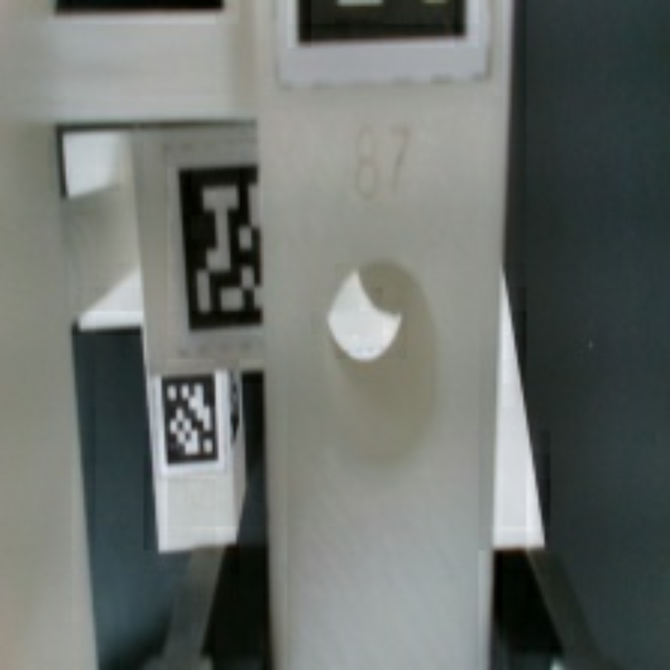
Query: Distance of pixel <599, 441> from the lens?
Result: About 215 mm.
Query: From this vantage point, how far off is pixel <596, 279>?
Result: About 205 mm.
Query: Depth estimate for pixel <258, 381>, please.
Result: About 211 mm.
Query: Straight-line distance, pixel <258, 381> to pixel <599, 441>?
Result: About 155 mm.
